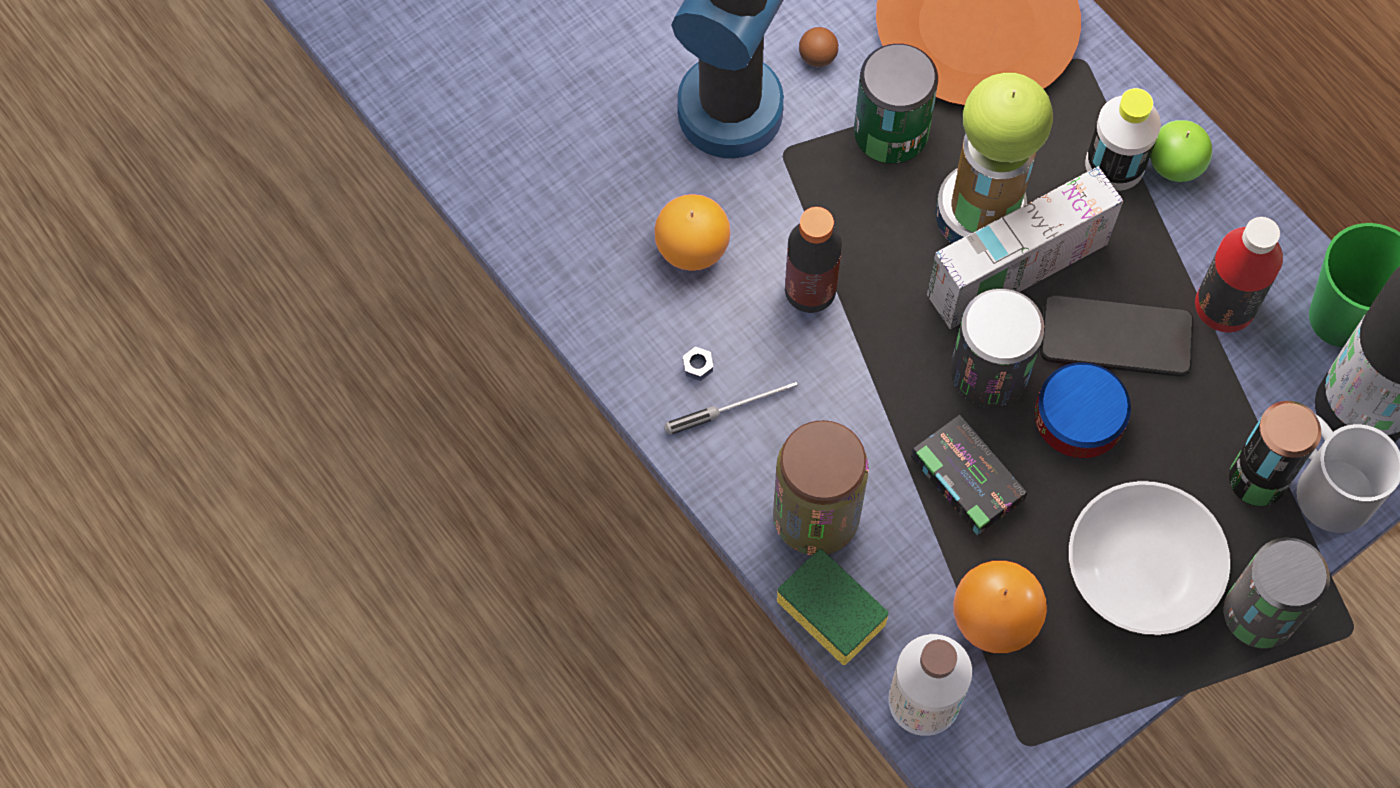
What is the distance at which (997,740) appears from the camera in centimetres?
193.3

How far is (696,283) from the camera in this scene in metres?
2.10

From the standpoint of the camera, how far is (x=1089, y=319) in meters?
2.08

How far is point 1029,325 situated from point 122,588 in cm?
126.2

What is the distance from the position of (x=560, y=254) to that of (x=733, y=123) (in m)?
0.21

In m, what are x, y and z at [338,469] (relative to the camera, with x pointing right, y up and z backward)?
(-0.450, -0.094, -2.732)

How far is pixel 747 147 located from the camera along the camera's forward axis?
2.14 metres

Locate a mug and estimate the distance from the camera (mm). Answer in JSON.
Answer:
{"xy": [1348, 477], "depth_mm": 2020}

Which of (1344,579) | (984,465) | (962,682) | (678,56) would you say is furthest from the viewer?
(1344,579)

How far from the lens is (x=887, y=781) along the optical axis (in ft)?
8.46

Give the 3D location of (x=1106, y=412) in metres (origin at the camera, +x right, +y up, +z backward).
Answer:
(0.373, -0.017, -2.013)

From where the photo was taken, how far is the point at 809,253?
1990mm

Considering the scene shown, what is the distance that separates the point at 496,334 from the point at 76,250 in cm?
56.4

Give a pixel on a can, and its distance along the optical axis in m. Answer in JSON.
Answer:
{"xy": [1275, 453], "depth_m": 1.897}

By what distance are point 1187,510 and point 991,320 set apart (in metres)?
0.25

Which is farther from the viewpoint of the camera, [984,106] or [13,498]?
[13,498]

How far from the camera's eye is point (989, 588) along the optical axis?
6.264 feet

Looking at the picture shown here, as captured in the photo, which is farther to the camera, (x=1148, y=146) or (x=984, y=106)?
(x=1148, y=146)

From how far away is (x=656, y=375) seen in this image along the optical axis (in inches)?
81.44
